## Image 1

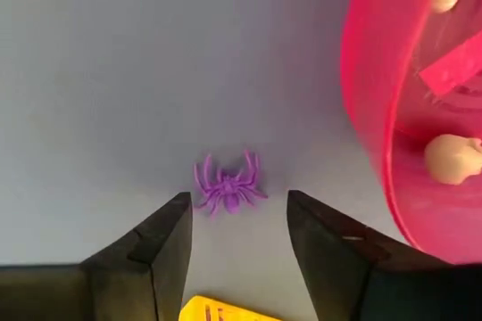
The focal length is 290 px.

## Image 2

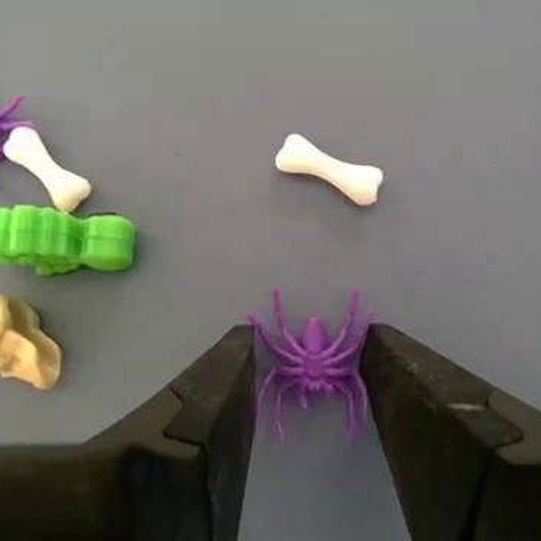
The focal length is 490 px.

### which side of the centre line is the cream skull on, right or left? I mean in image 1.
right

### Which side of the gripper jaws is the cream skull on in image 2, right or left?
left

